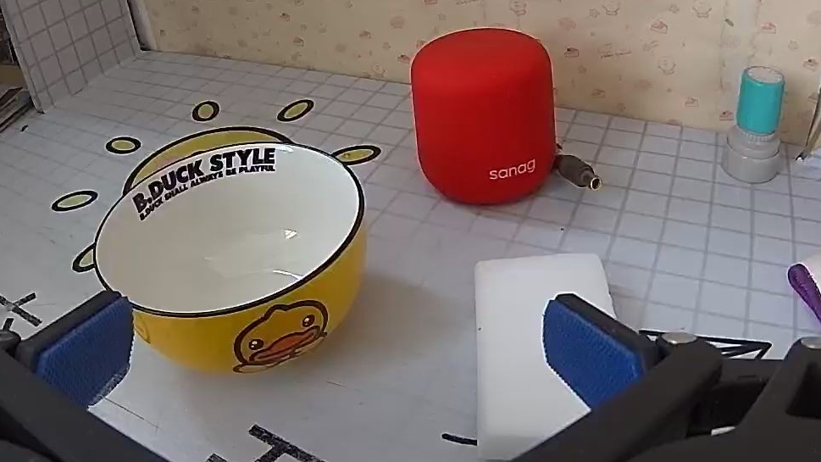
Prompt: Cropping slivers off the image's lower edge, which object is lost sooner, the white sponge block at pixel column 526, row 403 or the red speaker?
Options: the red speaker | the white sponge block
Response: the white sponge block

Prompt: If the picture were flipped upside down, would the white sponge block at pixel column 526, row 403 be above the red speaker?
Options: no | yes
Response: yes

